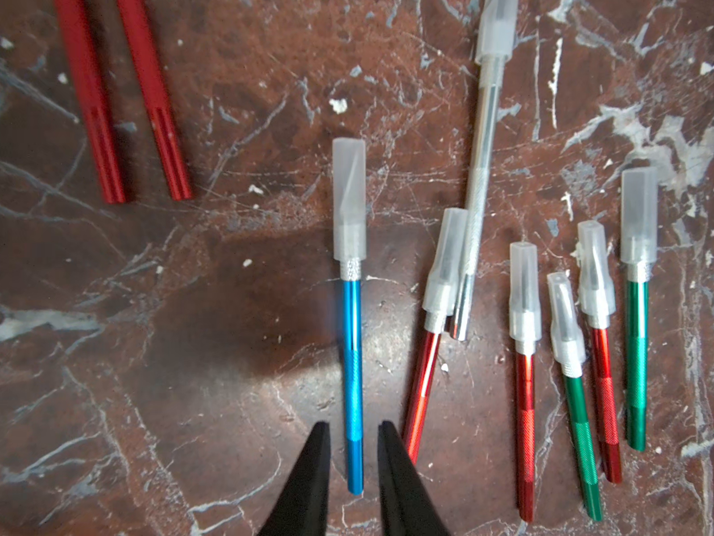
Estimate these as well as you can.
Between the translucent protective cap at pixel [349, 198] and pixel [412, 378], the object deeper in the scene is pixel [412, 378].
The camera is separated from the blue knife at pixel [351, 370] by 4.8 in.
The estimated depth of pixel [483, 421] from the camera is 5.9 in.
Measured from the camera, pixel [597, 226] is 5.1 in away.
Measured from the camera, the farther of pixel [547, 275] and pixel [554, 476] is pixel [554, 476].
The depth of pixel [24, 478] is 4.4 in.
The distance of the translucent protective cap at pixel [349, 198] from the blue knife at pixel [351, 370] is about 2.5 in.
